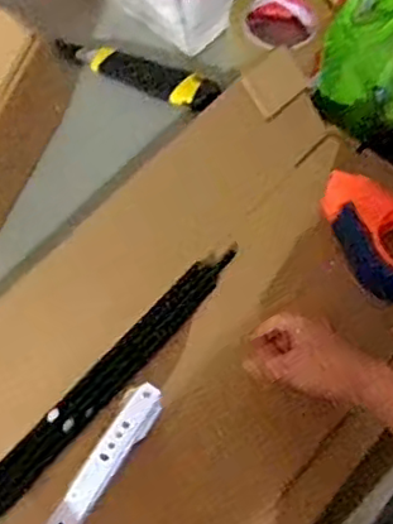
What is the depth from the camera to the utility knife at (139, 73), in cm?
78.5
